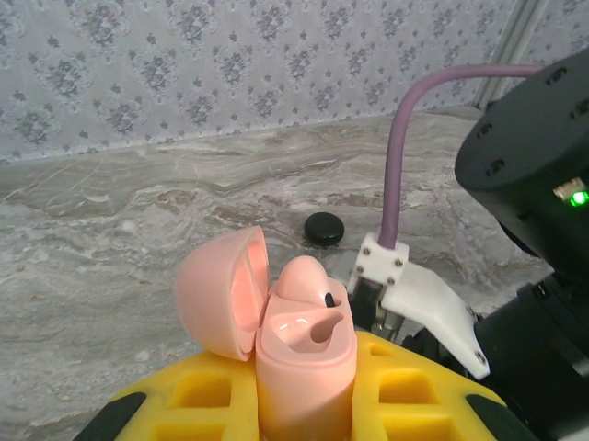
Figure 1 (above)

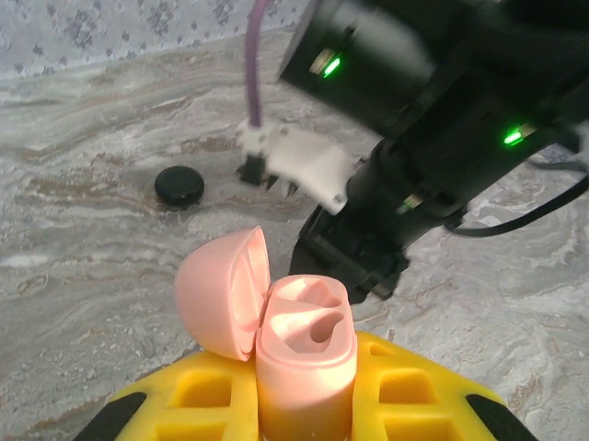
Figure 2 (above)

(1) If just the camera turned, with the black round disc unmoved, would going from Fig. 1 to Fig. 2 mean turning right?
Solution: Yes
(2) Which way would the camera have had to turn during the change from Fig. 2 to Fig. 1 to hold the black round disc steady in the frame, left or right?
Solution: Right
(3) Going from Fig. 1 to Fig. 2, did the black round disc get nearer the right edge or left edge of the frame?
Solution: Left edge
